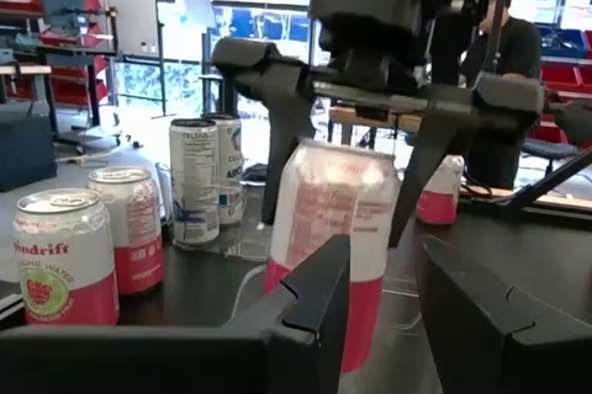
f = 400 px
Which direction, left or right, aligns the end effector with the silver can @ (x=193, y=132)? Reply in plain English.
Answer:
Relative to the gripper, the silver can @ (x=193, y=132) is on the left.
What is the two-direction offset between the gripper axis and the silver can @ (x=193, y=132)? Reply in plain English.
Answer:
Aligning the claw with the silver can @ (x=193, y=132) in the end effector's frame takes 0.201 m left and 0.050 m down.
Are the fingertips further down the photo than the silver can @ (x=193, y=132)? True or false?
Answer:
True.
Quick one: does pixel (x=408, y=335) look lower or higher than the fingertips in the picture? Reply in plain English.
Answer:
In the picture, pixel (x=408, y=335) appears lower than the fingertips.
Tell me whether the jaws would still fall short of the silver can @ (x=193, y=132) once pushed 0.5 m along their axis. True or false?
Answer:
False
